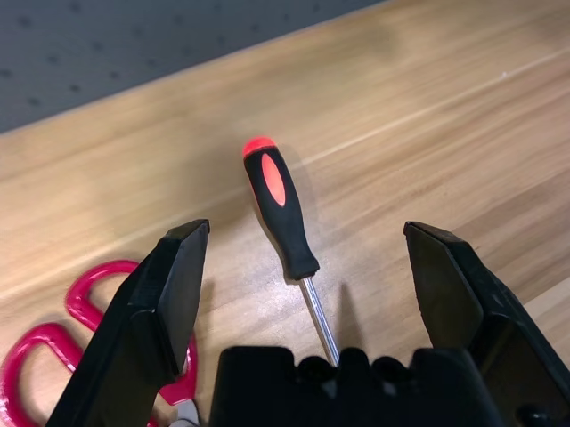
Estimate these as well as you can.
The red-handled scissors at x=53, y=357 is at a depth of 0.182 meters.
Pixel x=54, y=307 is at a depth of 0.191 meters.
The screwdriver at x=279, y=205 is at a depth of 0.196 meters.
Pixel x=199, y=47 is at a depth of 0.231 meters.
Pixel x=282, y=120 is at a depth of 0.237 meters.
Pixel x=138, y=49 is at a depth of 0.211 meters.
